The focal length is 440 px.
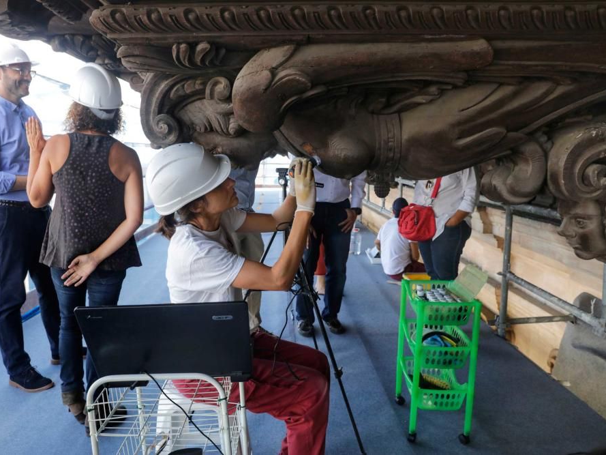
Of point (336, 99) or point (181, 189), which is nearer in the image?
point (336, 99)

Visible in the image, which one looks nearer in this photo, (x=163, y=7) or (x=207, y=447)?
(x=163, y=7)

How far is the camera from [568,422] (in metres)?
1.87

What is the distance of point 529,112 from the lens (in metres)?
0.93

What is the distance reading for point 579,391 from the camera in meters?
2.21

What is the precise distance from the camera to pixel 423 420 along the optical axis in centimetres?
191

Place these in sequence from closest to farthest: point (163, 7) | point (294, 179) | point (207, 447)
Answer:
point (163, 7) < point (294, 179) < point (207, 447)

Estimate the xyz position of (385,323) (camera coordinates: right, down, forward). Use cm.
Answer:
(55, 63, 296)

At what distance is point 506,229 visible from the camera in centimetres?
256

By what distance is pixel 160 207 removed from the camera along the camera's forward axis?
48.5 inches

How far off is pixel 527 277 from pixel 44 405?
8.83 ft

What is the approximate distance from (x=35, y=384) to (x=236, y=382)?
1382 millimetres

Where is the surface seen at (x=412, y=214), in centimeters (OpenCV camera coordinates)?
(57, -7, 232)

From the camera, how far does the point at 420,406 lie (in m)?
1.80

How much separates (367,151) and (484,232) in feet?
8.40

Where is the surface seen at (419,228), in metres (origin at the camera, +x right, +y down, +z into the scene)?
(0.61, 0.00, 2.33)

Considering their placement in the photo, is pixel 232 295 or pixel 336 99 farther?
pixel 232 295

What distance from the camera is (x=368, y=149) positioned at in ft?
3.13

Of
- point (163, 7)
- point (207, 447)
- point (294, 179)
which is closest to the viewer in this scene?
point (163, 7)

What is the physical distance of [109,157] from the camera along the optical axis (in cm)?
157

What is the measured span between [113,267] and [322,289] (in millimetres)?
2127

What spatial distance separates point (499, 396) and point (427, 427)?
456 mm

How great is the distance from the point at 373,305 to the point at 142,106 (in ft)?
8.67
